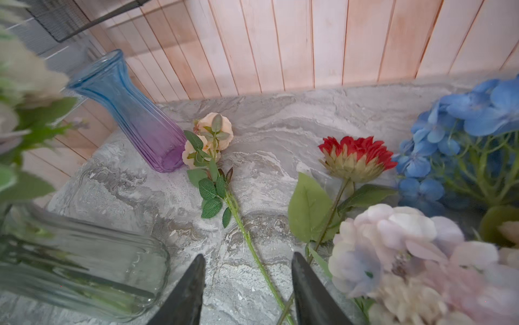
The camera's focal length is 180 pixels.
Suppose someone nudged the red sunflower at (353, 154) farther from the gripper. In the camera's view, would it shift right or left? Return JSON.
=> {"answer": "right"}
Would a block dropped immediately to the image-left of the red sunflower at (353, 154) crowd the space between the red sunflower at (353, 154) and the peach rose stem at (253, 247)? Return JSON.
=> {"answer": "yes"}
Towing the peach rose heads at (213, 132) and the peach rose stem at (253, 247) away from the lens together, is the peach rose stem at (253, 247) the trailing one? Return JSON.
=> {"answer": "yes"}
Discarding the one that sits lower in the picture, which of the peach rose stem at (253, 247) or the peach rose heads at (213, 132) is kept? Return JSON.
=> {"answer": "the peach rose heads"}
